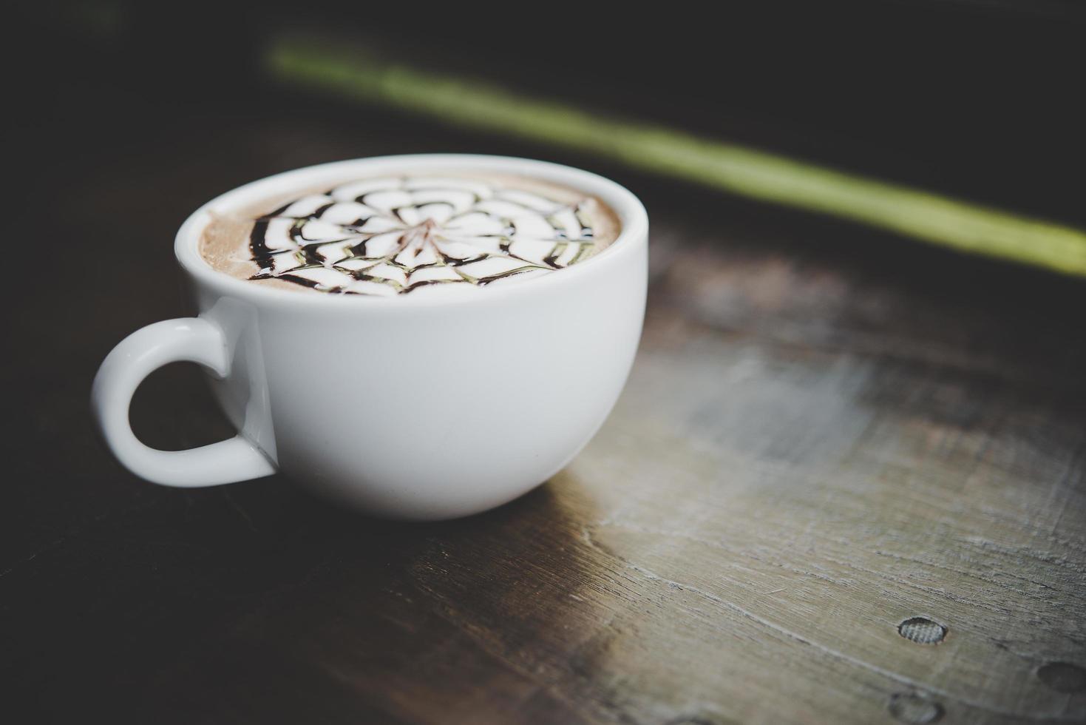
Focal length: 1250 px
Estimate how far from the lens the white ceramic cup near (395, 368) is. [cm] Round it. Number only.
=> 26
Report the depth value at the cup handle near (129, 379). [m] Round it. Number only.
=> 0.26
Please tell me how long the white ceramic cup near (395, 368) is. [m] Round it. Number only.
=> 0.12
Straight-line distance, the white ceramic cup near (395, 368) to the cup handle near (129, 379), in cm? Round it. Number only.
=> 6
